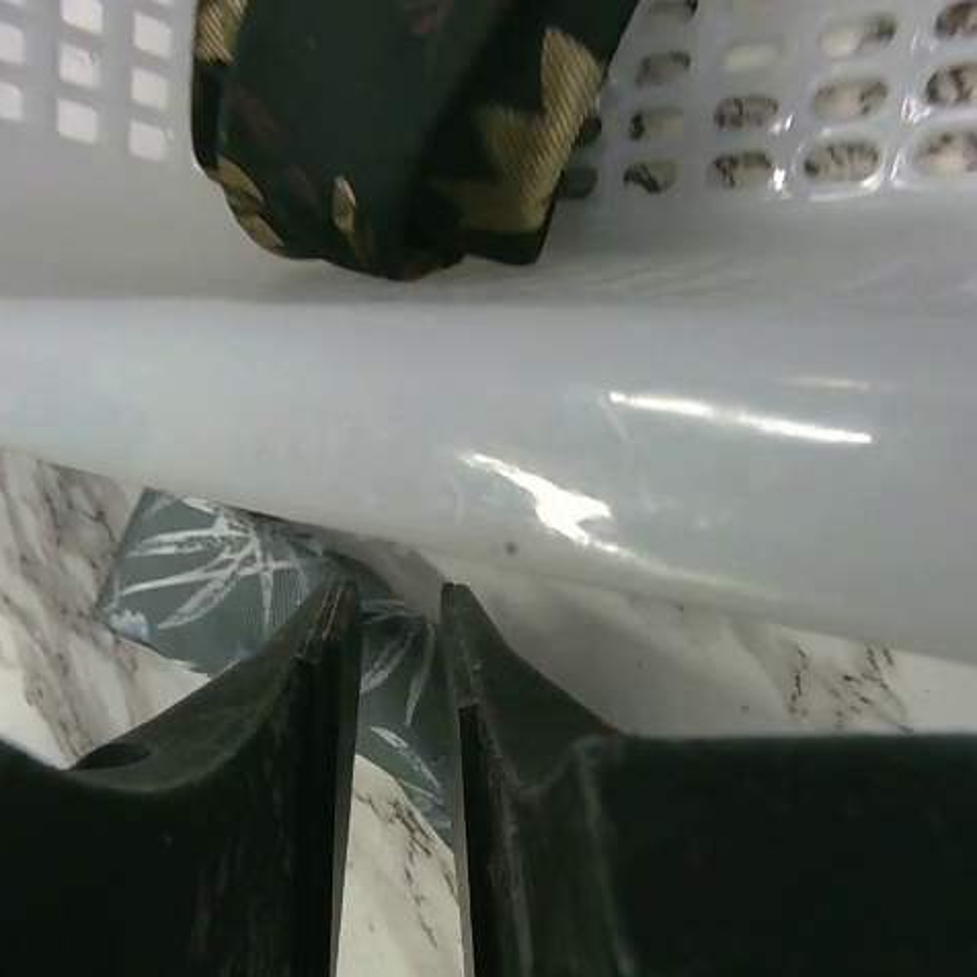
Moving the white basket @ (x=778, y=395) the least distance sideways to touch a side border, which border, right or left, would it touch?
right
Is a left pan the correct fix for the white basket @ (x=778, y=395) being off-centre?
no
